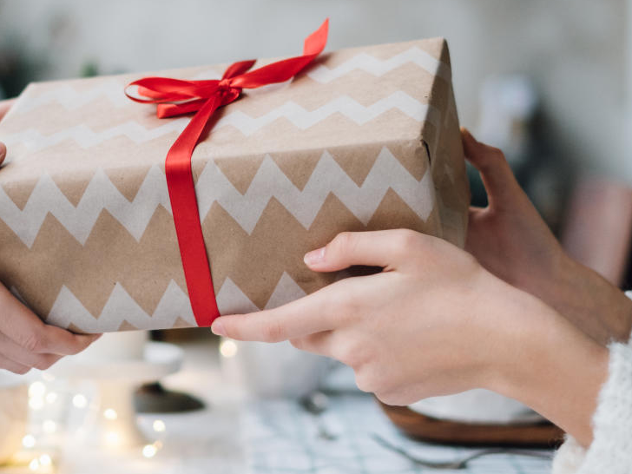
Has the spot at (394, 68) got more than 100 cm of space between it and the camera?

no

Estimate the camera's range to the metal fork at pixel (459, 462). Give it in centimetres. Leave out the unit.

81.1

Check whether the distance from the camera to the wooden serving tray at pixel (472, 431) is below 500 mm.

no

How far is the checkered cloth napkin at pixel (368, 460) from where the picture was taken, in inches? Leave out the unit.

32.7

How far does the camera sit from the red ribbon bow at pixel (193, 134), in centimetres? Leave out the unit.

71.1

